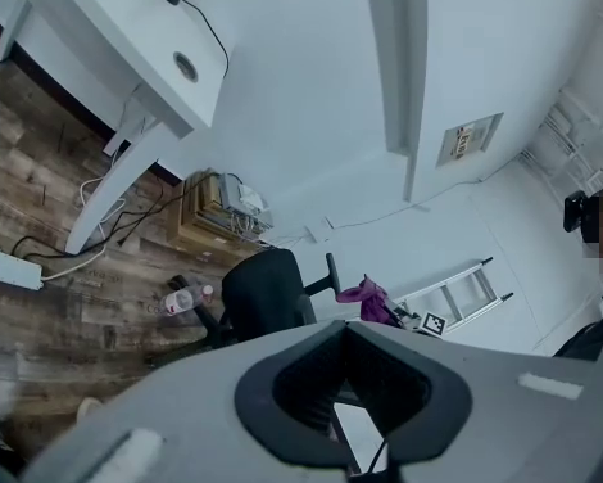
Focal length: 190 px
Tell me the distance between the camera and the spot at (362, 136). Estimated at 100.0 cm.
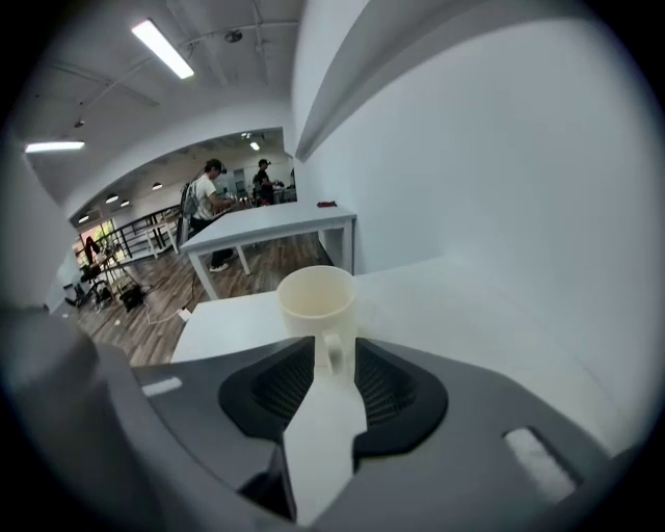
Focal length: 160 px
Tell me the distance between the camera and the spot at (415, 266). Estimated at 33.7 cm.
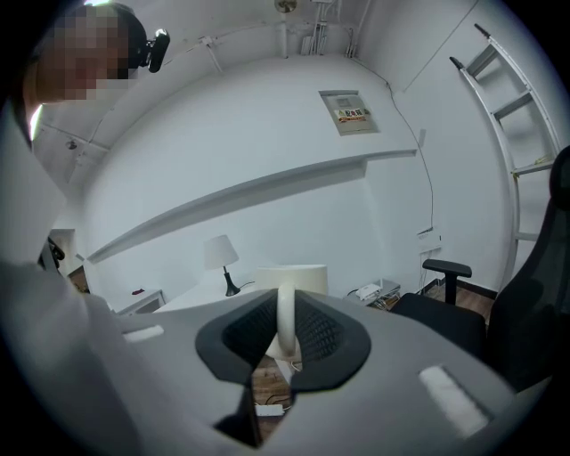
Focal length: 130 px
Tell me the distance between the camera and the small lamp @ (221, 256). Estimated at 67.3 cm.
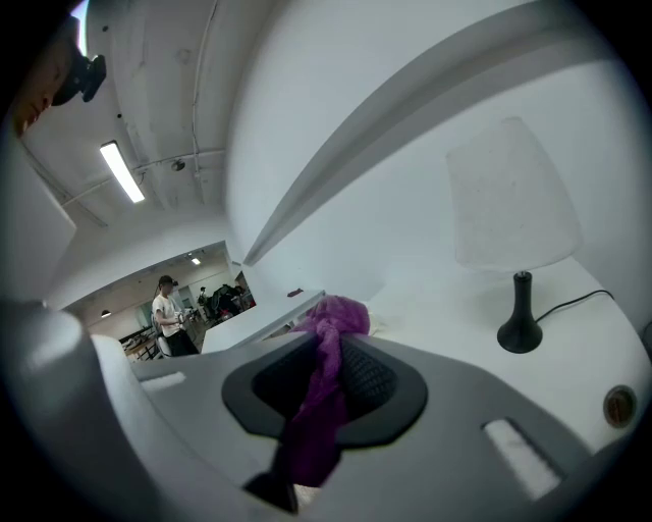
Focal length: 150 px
Tell me the distance between the camera and the cloth @ (324, 379). Estimated at 9.4 cm.
